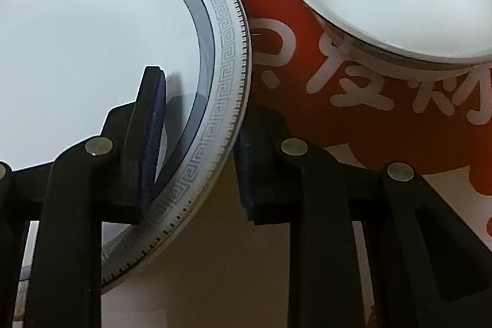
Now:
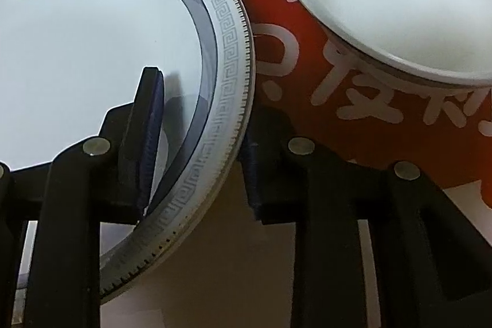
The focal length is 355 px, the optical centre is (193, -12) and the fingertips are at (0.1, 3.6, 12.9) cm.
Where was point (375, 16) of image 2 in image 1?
[368, 10]
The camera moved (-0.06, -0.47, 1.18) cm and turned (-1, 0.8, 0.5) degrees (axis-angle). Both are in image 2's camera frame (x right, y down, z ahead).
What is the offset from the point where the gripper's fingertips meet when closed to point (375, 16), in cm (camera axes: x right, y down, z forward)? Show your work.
Match in image 1: (368, 10)
Lens distortion: too large to triangulate
Depth: about 13.5 cm
Right of the camera: about 7.7 cm
Down from the camera: about 1.2 cm
From the fingertips = (right, down, depth) - fingertips = (7.7, 1.2, 13.5) - (0.1, 3.6, 12.9) = (7.6, -2.4, 0.6) cm
Between the fingers? no
